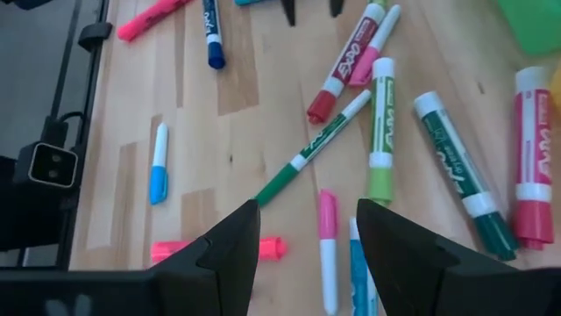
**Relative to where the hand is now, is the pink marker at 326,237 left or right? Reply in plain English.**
The side of the gripper that the pink marker at 326,237 is on is the right.

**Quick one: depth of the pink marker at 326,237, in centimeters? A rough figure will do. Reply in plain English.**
Seen from the camera, the pink marker at 326,237 lies at a depth of 21cm.

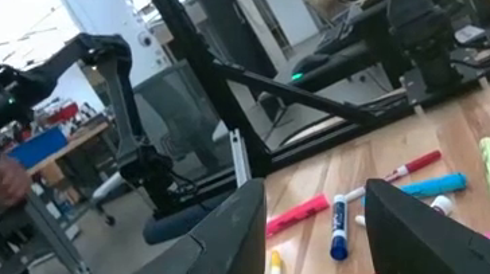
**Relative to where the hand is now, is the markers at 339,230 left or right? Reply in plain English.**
The side of the gripper that the markers at 339,230 is on is the right.

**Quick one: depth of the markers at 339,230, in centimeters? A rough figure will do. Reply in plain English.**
Seen from the camera, the markers at 339,230 lies at a depth of 49cm.

